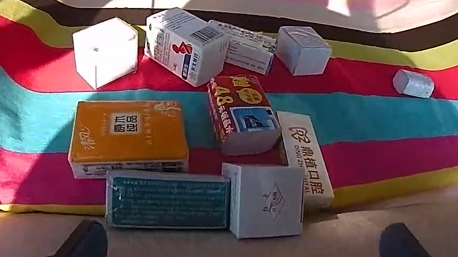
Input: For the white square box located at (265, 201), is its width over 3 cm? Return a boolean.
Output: True
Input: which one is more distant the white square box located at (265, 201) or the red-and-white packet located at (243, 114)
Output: The red-and-white packet
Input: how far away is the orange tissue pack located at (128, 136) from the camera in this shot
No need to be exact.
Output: 19 cm
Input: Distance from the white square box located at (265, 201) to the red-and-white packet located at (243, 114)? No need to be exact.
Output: 7 cm
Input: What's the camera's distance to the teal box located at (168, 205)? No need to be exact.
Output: 17 cm
